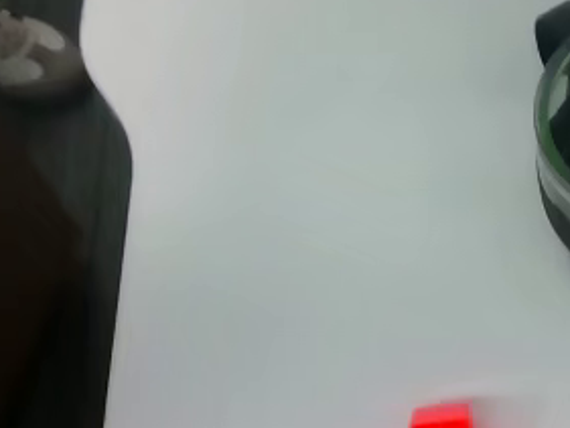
From where the picture was taken, the point at x=422, y=216 is about 37.3 centimeters away.
distance from the point at x=343, y=295 to the point at x=457, y=19 is roughly 10.7 centimeters
The camera sees the point at x=343, y=295 at a depth of 36.5 centimeters.
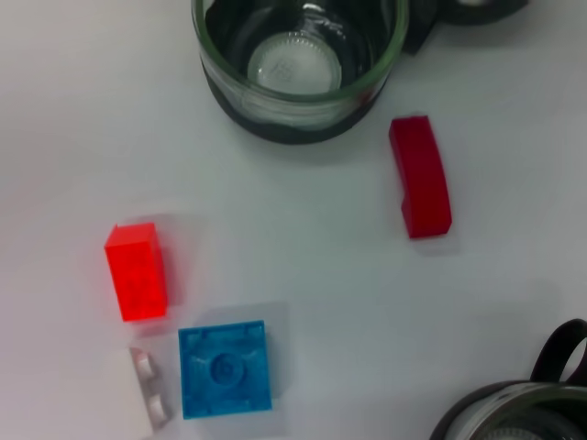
From where the picture was taken, the point at x=425, y=358 is about 21.8 centimeters away.
distance from the point at x=212, y=372 to the point at x=552, y=333 is roughly 13.4 centimeters
The camera sees the point at x=212, y=372 at a depth of 20.8 centimeters.
